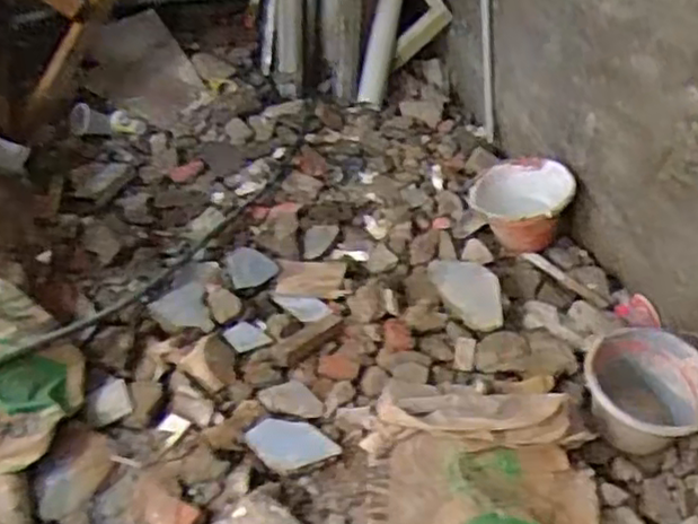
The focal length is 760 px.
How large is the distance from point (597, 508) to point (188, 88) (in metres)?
1.92

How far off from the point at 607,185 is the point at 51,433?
1496 mm

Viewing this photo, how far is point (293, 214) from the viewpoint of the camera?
2.25 m

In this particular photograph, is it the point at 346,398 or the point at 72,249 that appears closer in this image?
the point at 346,398

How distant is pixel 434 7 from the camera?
108.75 inches

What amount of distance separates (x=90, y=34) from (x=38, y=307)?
1374mm

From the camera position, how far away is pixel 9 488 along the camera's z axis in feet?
4.43

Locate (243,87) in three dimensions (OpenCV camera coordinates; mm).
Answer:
(-375, -617, 2711)

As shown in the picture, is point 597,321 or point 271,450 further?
point 597,321

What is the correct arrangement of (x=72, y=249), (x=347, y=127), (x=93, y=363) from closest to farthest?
(x=93, y=363) < (x=72, y=249) < (x=347, y=127)

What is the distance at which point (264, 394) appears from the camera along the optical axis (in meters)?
1.68

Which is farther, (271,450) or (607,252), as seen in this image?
(607,252)

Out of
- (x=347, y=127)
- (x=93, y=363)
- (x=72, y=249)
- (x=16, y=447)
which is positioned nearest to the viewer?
(x=16, y=447)

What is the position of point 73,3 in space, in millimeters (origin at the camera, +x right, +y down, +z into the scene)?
(-825, -773, 2304)

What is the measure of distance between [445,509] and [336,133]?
5.013ft

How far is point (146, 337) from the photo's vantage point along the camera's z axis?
68.86 inches

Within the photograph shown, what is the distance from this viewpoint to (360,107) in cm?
274.6

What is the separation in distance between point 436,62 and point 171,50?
3.141 ft

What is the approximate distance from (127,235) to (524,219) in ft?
3.62

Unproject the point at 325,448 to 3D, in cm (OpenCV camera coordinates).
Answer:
(-4.9, 38.7, 158.5)

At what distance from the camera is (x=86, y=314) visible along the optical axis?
1.73m

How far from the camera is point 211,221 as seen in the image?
2.16 m

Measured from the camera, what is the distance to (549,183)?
85.78 inches
